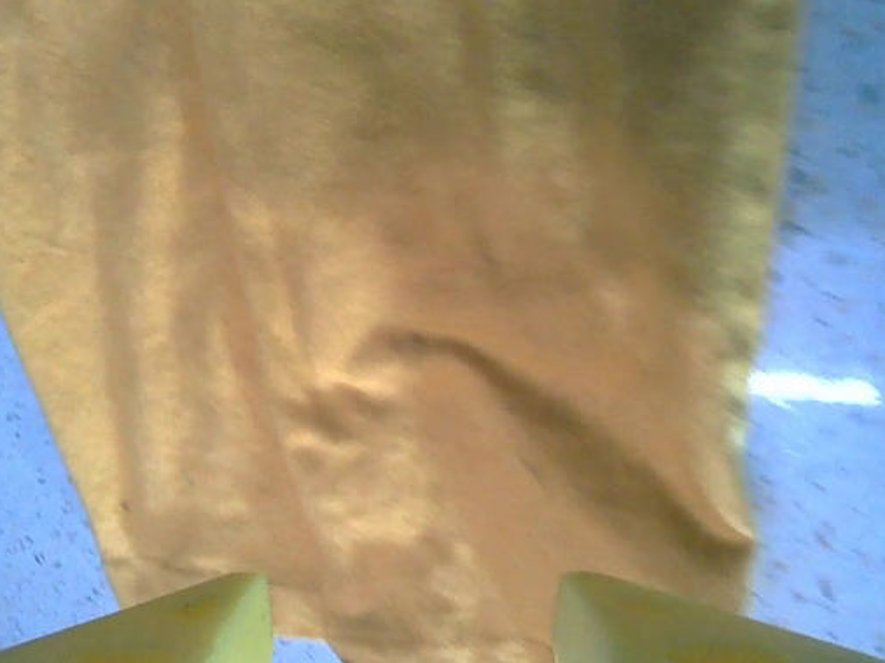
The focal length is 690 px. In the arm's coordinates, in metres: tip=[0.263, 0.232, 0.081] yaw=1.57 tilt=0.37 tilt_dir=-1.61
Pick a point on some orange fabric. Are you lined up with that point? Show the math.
Orange fabric: pixel (364, 242)
Going straight down, the gripper lands at: (527, 370)
Offset right in the picture ≈ -0.040 m
Offset up in the picture ≈ 0.027 m
Picture right, in the arm's axes = (cos(yaw), sin(yaw)) = (cos(1.57), sin(1.57)) = (0.001, 1.000)
Picture up, in the arm's axes = (-sin(yaw), cos(yaw)) = (-1.000, 0.001)
Move = offset right * picture right + offset up * picture up = -0.040 * (0.001, 1.000) + 0.027 * (-1.000, 0.001) = (-0.027, -0.040) m
Target = tip + move = (0.263, 0.232) + (-0.027, -0.040) = (0.236, 0.192) m
Length of the move = sqrt((-0.027)^2 + (-0.040)^2) = 0.048 m
Lined up (within 0.02 m)? 0.048 >= 0.02, so no
